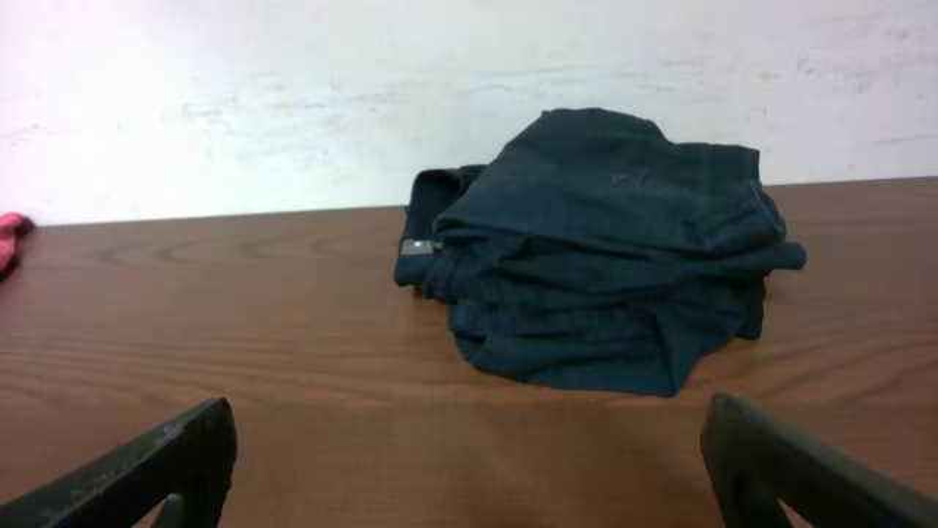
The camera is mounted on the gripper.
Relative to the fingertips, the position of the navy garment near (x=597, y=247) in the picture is higher.
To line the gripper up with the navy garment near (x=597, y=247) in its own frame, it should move 93 mm right and 60 mm down.
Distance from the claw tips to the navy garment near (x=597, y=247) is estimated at 267 mm.
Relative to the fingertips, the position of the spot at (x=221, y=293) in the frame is higher.
